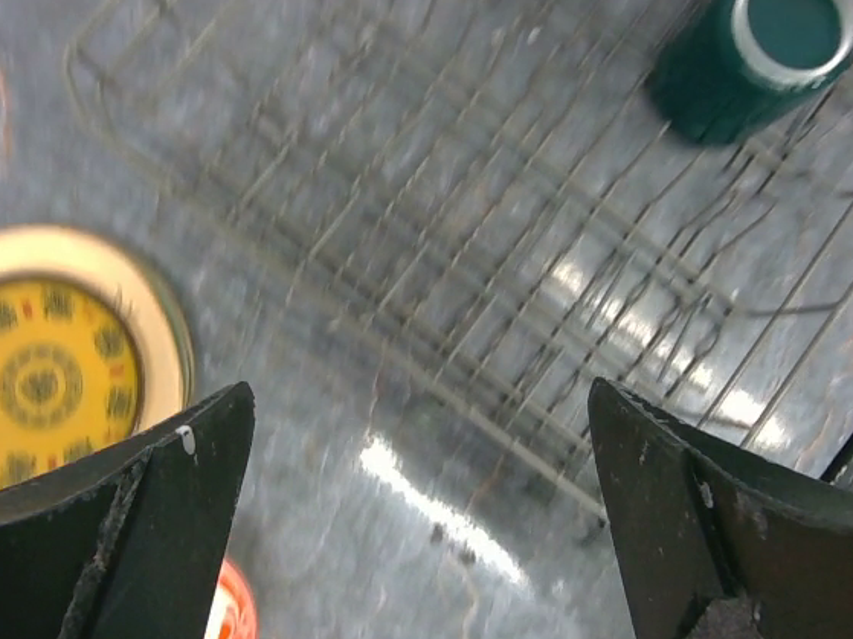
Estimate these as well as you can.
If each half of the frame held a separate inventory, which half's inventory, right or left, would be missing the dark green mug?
Left.

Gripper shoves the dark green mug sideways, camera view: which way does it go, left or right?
Right.

